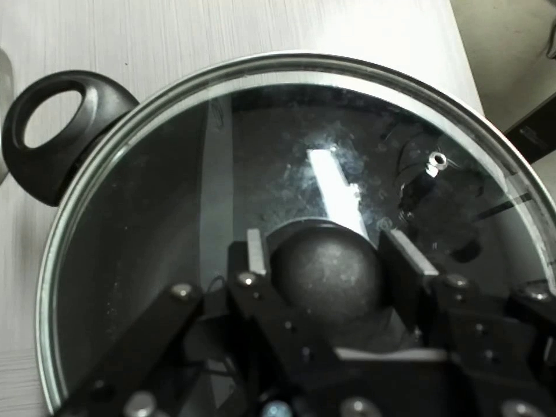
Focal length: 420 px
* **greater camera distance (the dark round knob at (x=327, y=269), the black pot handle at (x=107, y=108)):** the black pot handle
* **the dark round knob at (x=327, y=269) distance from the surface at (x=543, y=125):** 85.9 centimetres
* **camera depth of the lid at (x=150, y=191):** 22.0 centimetres
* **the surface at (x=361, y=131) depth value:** 23.4 centimetres
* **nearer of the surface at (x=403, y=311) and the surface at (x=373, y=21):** the surface at (x=403, y=311)
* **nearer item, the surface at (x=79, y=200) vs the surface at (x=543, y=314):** the surface at (x=543, y=314)
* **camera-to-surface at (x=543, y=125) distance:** 84.9 centimetres
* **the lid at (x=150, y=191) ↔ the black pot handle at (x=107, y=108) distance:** 6.6 centimetres
